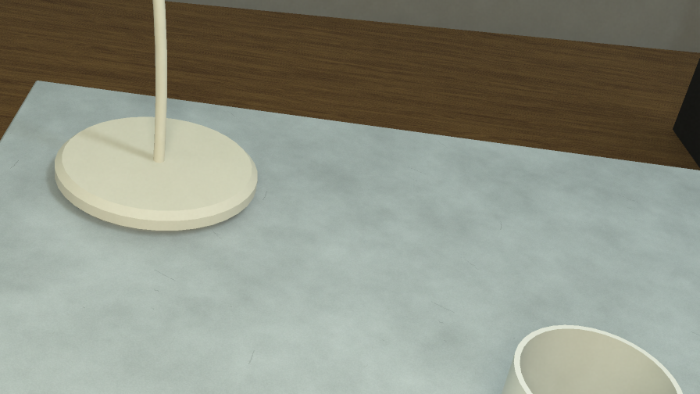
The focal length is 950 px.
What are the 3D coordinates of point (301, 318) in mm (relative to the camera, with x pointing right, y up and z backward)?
(-30, -77, -603)

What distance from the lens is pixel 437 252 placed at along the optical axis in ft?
2.279

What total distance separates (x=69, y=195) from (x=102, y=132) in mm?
82

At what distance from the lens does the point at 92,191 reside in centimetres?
65.5

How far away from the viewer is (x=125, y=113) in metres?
0.797

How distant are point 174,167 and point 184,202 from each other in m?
0.047

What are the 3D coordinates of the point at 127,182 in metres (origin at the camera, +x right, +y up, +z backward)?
(-0.157, 0.010, -0.672)

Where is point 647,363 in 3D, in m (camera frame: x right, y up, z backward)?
(0.156, -0.088, -0.500)

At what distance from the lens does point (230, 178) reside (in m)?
0.700

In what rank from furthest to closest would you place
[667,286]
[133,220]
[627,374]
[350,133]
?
[350,133]
[667,286]
[133,220]
[627,374]

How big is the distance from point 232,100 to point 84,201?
219.3 centimetres

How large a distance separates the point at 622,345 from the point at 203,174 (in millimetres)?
331

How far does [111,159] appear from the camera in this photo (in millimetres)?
696

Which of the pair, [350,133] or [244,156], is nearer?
[244,156]

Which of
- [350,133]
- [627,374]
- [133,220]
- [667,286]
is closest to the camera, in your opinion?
[627,374]

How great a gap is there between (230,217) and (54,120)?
19.2 centimetres

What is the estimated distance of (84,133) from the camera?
0.721 m

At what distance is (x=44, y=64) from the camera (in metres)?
2.815

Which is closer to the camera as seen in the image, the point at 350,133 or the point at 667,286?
the point at 667,286

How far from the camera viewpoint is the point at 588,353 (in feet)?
1.698

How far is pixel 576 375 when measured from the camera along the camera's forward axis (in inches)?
20.71

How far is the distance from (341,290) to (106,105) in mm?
296
